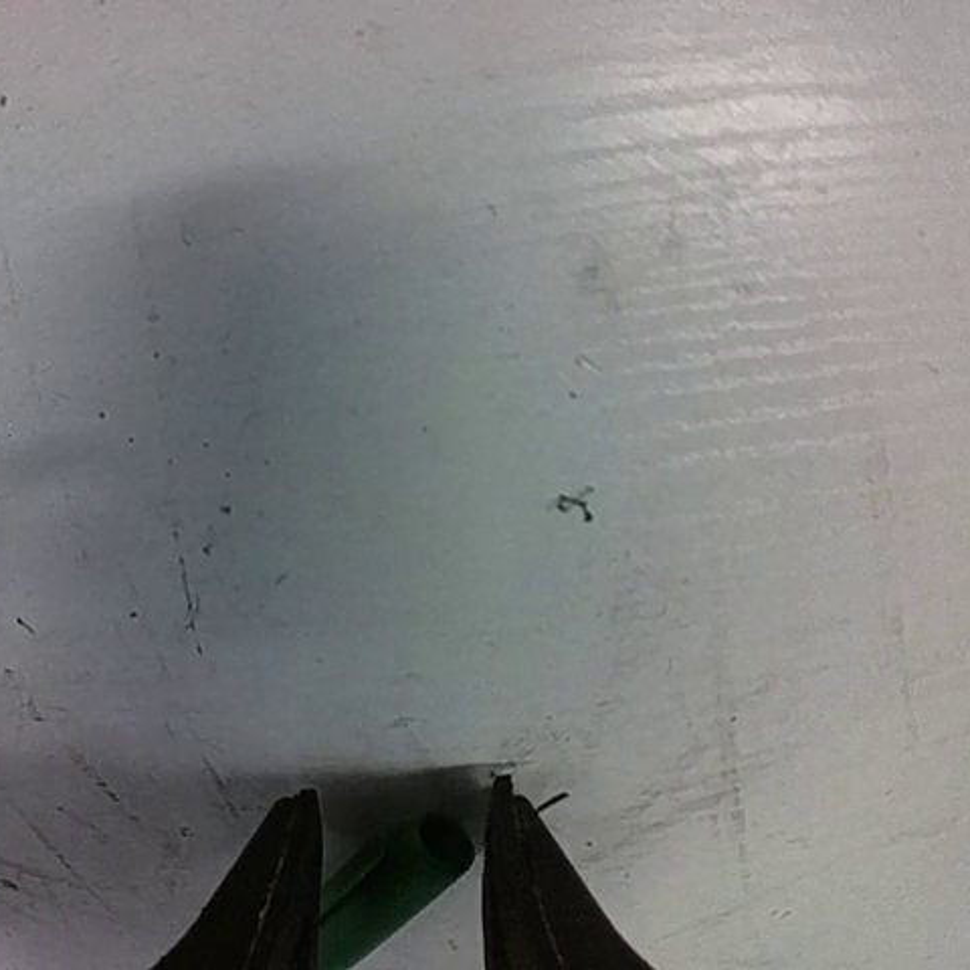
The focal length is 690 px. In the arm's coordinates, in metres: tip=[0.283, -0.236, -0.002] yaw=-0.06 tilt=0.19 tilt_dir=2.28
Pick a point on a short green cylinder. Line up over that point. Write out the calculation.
Short green cylinder: pixel (386, 900)
Going straight down, the gripper lands at: (412, 818)
Error right in the image ≈ -0.003 m
Error up in the image ≈ -0.013 m
Image right, in the arm's axes = (cos(yaw), sin(yaw)) = (cos(-0.06), sin(-0.06)) = (0.998, -0.060)
Image up, in the arm's axes = (-sin(yaw), cos(yaw)) = (0.060, 0.998)
Move = error right · image right + error up · image up = -0.003 · (0.998, -0.060) + (-0.013) · (0.060, 0.998) = (-0.004, -0.013) m
Target = tip + move = (0.283, -0.236) + (-0.004, -0.013) = (0.279, -0.249) m
Length of the move = √((-0.004)² + (-0.013)²) = 0.014 m
Already lined up (within 0.02 m)? 0.014 < 0.02, so yes
